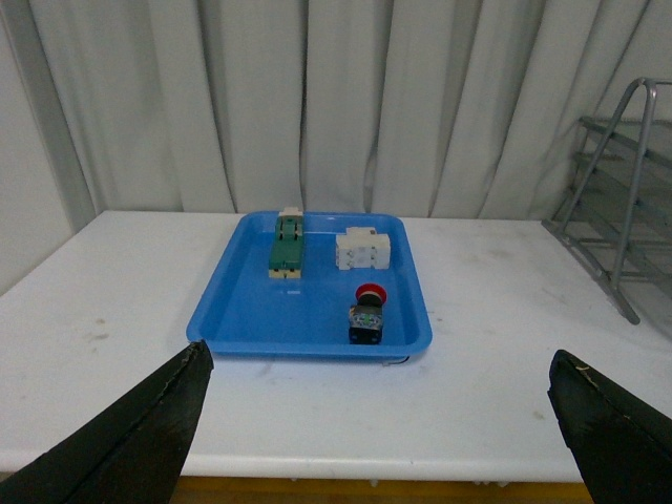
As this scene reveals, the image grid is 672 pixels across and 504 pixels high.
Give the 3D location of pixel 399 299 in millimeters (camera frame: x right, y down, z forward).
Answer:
(82, 53, 539)

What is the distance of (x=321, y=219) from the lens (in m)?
0.689

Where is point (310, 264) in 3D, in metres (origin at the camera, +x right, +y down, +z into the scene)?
(-0.037, 0.009, 0.617)

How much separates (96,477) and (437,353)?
43.9 centimetres

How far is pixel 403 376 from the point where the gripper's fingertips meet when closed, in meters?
0.357

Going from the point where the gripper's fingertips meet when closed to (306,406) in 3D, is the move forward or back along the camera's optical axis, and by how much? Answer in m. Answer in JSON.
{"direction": "forward", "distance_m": 0.301}

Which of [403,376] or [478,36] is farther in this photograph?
[478,36]

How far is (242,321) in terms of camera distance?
0.506m

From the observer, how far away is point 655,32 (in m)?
0.577

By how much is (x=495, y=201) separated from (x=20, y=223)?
0.732 meters

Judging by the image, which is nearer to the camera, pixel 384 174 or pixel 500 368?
pixel 500 368

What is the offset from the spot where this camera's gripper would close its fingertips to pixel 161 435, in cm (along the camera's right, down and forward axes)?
(-4.1, 1.2, -2.4)

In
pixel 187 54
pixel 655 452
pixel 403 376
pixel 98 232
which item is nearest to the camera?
pixel 655 452

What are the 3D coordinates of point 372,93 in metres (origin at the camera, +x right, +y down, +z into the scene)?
(0.055, -0.246, 0.626)

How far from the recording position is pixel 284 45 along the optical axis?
0.589 m

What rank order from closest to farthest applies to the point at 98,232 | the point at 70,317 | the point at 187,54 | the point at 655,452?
the point at 655,452
the point at 70,317
the point at 187,54
the point at 98,232

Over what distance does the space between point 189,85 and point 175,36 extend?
6.6cm

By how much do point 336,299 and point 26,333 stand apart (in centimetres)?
36.7

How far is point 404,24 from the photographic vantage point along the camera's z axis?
56.7cm

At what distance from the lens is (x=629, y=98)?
1.670 ft

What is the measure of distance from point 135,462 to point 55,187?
709 mm

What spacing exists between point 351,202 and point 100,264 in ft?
1.329

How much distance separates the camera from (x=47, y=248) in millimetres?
628

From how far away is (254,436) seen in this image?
37.3 centimetres

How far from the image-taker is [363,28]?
22.61 inches

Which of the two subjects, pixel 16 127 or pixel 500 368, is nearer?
pixel 500 368

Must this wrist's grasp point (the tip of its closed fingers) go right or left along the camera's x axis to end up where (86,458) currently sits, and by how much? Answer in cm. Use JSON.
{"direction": "left", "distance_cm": 4.7}
